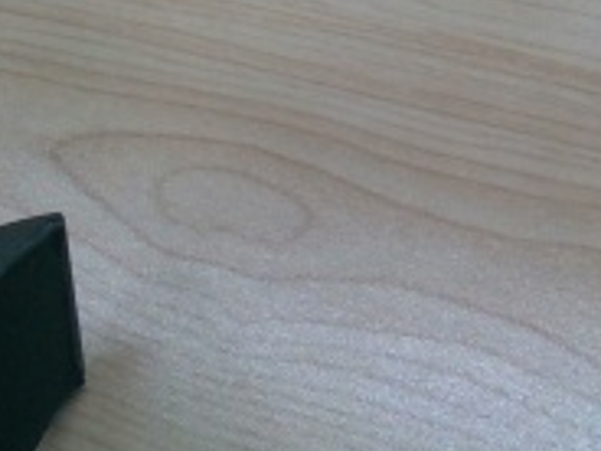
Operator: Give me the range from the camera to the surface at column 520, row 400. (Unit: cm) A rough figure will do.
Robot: I'd estimate 9 cm.
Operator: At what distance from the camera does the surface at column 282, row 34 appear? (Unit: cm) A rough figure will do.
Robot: Roughly 13 cm from the viewpoint.
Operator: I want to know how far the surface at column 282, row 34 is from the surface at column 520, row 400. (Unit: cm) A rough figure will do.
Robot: Estimated: 8 cm.
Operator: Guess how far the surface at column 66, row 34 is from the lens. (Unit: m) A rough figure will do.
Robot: 0.14 m, roughly.
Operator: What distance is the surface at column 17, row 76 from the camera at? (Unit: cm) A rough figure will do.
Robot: It's roughly 13 cm from the lens.
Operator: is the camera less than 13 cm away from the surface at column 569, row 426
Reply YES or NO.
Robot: YES
